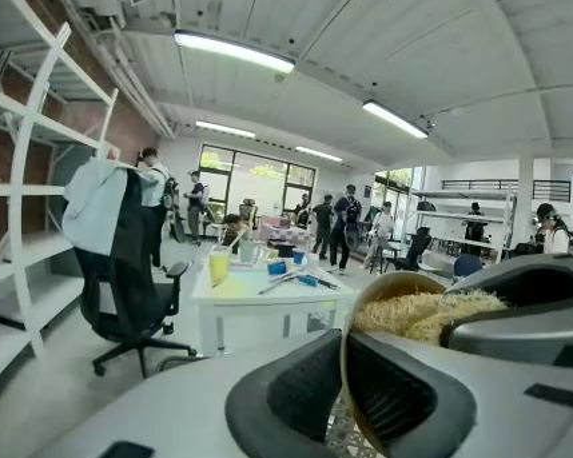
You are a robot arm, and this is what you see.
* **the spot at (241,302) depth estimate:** 66.0 cm
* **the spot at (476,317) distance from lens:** 6.3 cm
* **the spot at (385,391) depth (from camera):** 6.3 cm
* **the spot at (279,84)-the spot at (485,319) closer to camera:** the spot at (485,319)
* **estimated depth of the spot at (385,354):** 6.9 cm
